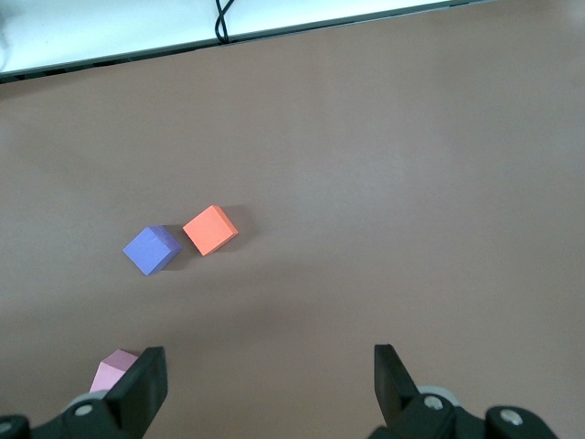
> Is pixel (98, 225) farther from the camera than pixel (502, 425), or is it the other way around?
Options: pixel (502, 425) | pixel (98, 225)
pixel (98, 225)
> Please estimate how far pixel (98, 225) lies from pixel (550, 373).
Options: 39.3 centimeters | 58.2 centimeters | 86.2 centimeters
86.2 centimeters
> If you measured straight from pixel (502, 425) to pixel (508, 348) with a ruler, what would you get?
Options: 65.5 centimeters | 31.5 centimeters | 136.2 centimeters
65.5 centimeters
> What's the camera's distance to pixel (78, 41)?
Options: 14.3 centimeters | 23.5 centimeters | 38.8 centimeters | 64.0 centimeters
64.0 centimeters
